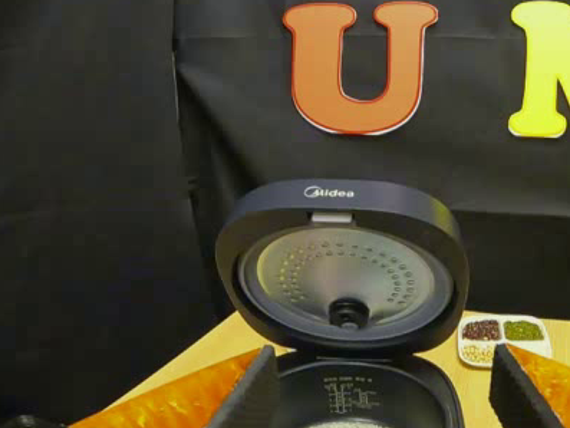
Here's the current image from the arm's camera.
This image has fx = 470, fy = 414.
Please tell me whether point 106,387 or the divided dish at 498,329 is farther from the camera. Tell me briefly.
That's point 106,387.

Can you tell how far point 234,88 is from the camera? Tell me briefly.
Its depth is about 37.2 inches.

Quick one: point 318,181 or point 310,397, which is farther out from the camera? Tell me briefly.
Probably point 310,397.

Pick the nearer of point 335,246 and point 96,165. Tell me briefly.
Point 335,246 is closest.

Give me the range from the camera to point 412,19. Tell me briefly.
29.9 inches.

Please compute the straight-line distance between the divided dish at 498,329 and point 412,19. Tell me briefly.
About 25.7 inches, straight-line.

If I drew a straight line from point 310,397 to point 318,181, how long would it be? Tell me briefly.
It's about 11.8 inches.

